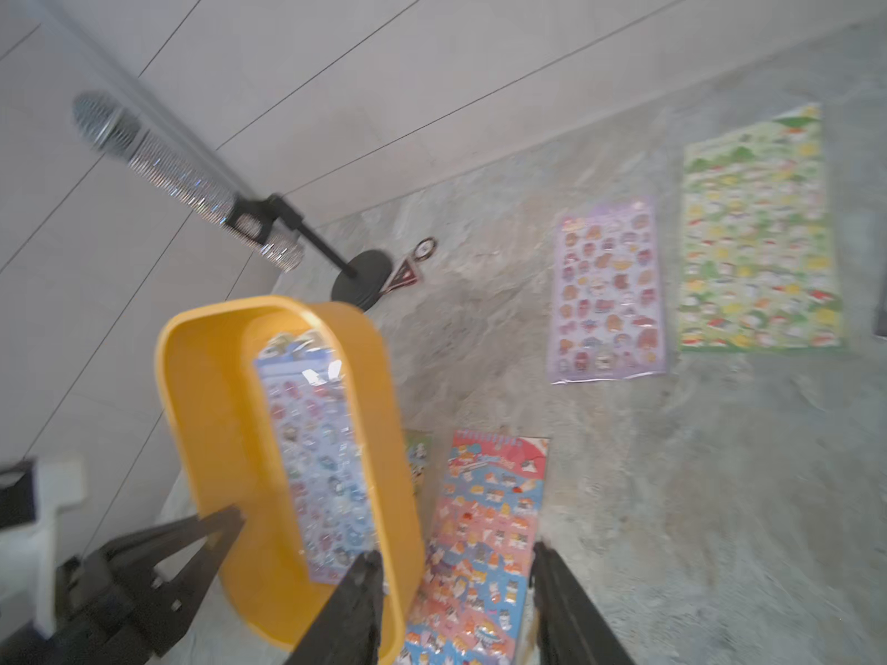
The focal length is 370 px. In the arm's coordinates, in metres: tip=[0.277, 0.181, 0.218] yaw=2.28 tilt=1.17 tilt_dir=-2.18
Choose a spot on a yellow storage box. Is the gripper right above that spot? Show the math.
Yellow storage box: pixel (213, 398)
Spot straight below the gripper: (620, 614)
Offset right in the picture: about -0.248 m
Offset up in the picture: about 0.134 m
Picture right, in the arm's axes = (cos(yaw), sin(yaw)) = (cos(2.28), sin(2.28)) = (-0.651, 0.759)
Picture up, in the arm's axes = (-sin(yaw), cos(yaw)) = (-0.759, -0.651)
Move = offset right * picture right + offset up * picture up = -0.248 * (-0.651, 0.759) + 0.134 * (-0.759, -0.651) = (0.060, -0.275) m
Target = tip + move = (0.277, 0.181) + (0.060, -0.275) = (0.337, -0.094) m
Length of the move = sqrt(0.060^2 + (-0.275)^2) = 0.281 m
Lined up (within 0.02 m)? 0.281 >= 0.02, so no
